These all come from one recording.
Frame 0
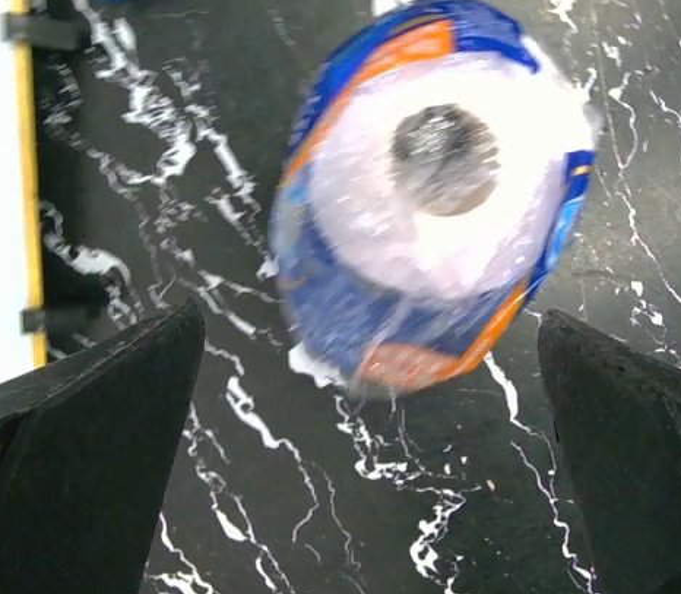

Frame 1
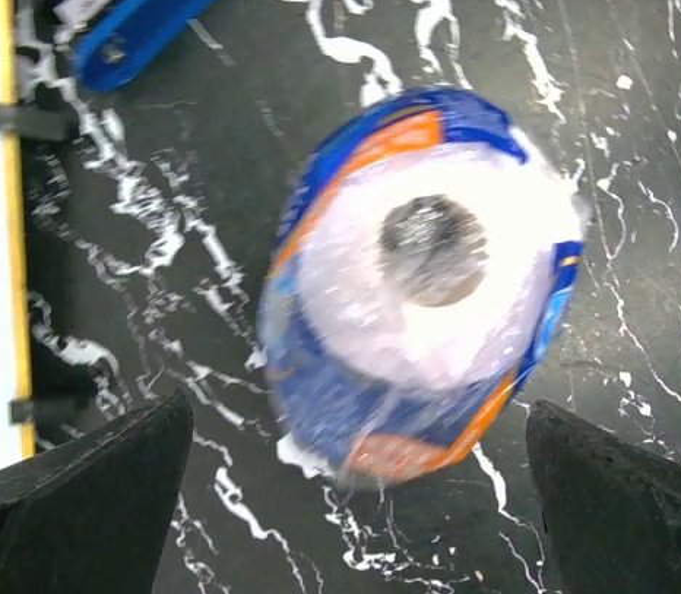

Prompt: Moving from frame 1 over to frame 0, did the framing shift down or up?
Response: Down.

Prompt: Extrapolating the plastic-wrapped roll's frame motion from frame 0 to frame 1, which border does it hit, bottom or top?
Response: Bottom.

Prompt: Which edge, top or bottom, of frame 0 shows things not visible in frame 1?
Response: Bottom.

